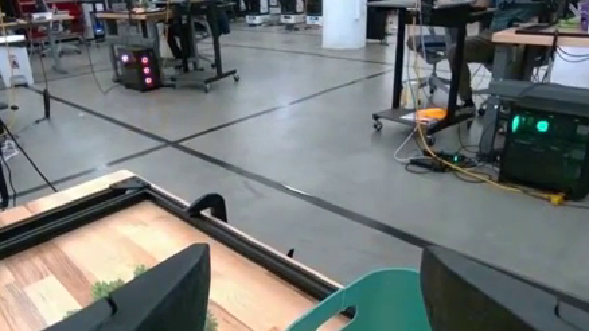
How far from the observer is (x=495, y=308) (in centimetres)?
7.5

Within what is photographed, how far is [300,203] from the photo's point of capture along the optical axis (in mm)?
2642

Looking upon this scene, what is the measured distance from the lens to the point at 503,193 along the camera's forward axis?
8.875 feet

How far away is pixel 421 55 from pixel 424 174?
3.885 ft

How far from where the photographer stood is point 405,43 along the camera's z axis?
368.6cm

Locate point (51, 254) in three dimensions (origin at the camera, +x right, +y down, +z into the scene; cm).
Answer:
(-39.8, 14.6, 69.3)

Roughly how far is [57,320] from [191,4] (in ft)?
15.879

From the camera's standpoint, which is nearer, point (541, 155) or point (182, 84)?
point (541, 155)

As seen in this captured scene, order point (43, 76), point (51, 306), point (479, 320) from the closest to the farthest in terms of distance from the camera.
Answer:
1. point (479, 320)
2. point (51, 306)
3. point (43, 76)

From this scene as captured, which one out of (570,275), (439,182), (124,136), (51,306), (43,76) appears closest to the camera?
(51,306)

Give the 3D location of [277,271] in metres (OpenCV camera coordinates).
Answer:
(-0.025, 0.155, 0.636)

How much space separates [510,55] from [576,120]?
60.3 cm

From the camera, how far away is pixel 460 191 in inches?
107.86

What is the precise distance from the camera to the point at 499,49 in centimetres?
285.5

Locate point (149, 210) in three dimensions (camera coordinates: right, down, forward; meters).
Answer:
(-0.277, 0.086, 0.824)

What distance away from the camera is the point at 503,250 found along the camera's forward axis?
85.19 inches

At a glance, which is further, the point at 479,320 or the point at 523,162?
the point at 523,162

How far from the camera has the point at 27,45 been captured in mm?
5824

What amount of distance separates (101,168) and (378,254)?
2172 millimetres

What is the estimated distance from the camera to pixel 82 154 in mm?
3475

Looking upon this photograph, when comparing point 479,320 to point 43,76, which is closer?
point 479,320

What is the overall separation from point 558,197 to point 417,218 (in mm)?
853

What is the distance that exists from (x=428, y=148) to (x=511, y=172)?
0.601 meters
